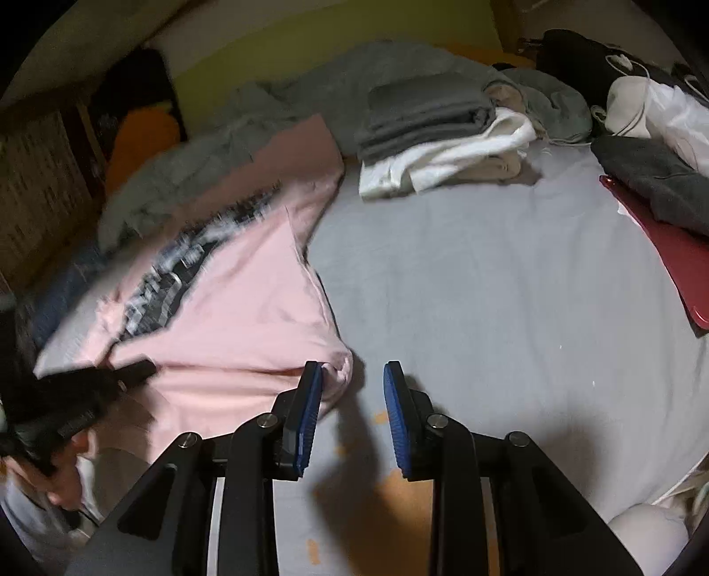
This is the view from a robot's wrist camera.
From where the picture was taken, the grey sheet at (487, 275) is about 0.16 m away.
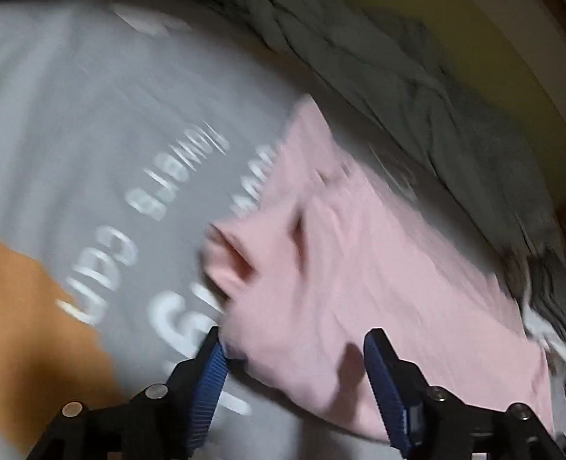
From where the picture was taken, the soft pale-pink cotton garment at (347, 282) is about 0.16 m away.
